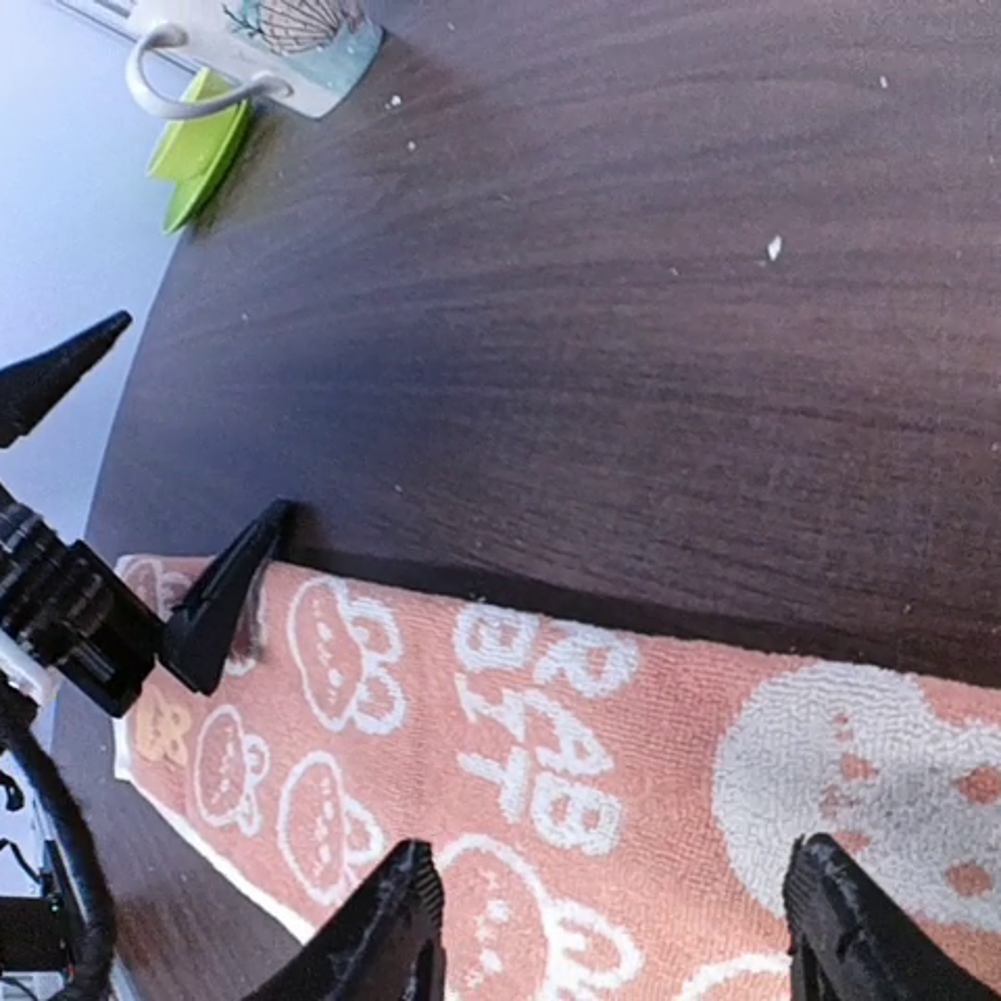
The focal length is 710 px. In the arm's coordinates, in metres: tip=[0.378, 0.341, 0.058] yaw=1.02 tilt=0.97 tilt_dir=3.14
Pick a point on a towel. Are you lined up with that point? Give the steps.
Towel: pixel (614, 791)
Spot straight below the gripper: (729, 845)
Offset right in the picture ≈ -0.024 m
Offset up in the picture ≈ 0.011 m
Picture right, in the arm's axes = (cos(yaw), sin(yaw)) = (cos(1.02), sin(1.02)) = (0.523, 0.852)
Picture up, in the arm's axes = (-sin(yaw), cos(yaw)) = (-0.852, 0.523)
Move = offset right × picture right + offset up × picture up = -0.024 × (0.523, 0.852) + 0.011 × (-0.852, 0.523) = (-0.022, -0.015) m
Goal = tip + move = (0.378, 0.341) + (-0.022, -0.015) = (0.356, 0.326) m
Distance to move = √((-0.022)² + (-0.015)²) = 0.027 m
Lined up (within 0.02 m)? 0.027 ≥ 0.02, so no
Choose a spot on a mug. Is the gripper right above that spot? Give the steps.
Mug: pixel (297, 53)
Spot straight below the gripper: (729, 845)
Offset right in the picture ≈ -0.196 m
Offset up in the picture ≈ 0.368 m
Picture right, in the arm's axes = (cos(yaw), sin(yaw)) = (cos(1.02), sin(1.02)) = (0.523, 0.852)
Picture up, in the arm's axes = (-sin(yaw), cos(yaw)) = (-0.852, 0.523)
Move = offset right × picture right + offset up × picture up = -0.196 × (0.523, 0.852) + 0.368 × (-0.852, 0.523) = (-0.416, 0.025) m
Goal = tip + move = (0.378, 0.341) + (-0.416, 0.025) = (-0.038, 0.366) m
Distance to move = √((-0.416)² + 0.025²) = 0.417 m
Lined up (within 0.02 m)? 0.417 ≥ 0.02, so no
